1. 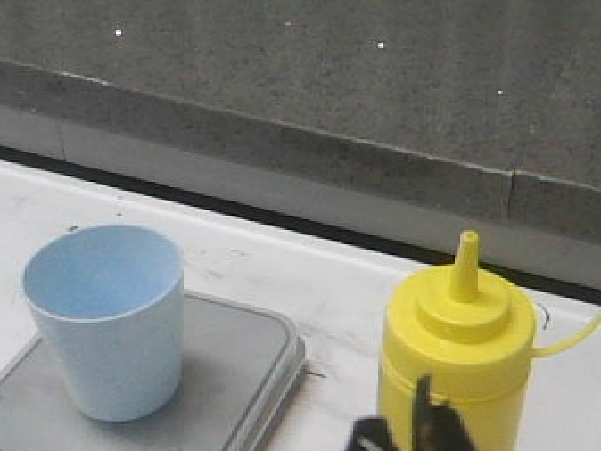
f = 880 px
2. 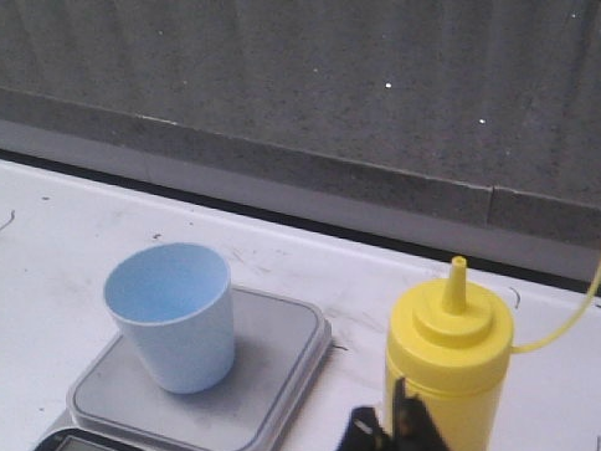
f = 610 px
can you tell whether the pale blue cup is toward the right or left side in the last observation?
left

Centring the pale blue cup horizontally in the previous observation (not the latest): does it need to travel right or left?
right

